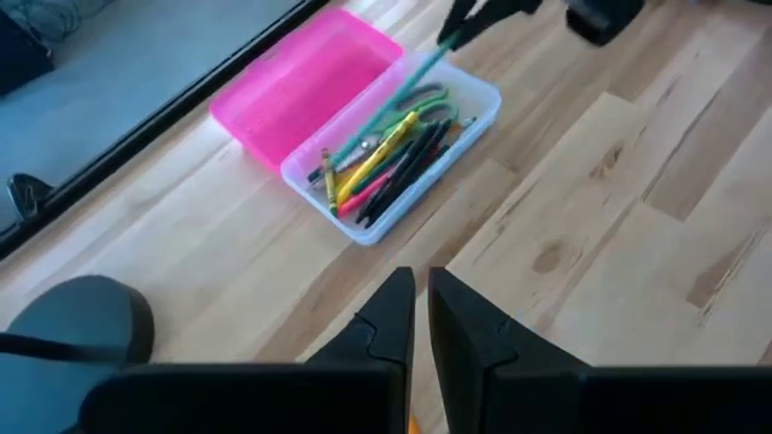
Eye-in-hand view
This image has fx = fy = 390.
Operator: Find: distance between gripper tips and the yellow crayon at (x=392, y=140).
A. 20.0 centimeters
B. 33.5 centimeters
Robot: B.
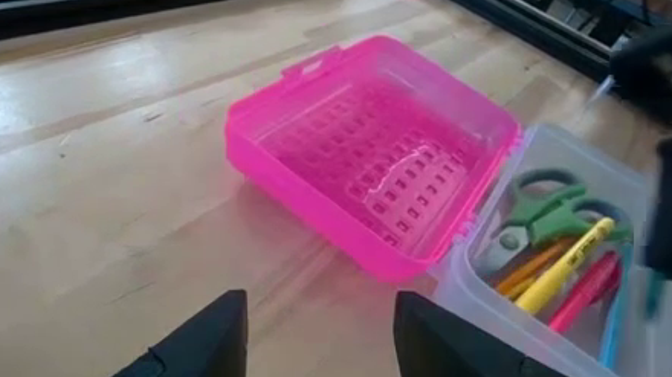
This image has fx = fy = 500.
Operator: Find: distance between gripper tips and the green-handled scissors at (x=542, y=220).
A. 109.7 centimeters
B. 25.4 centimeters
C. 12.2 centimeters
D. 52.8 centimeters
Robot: B.
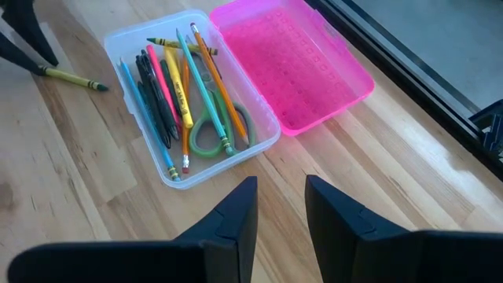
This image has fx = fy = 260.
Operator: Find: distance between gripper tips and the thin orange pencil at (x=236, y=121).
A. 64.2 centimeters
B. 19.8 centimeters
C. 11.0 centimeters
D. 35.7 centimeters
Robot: B.
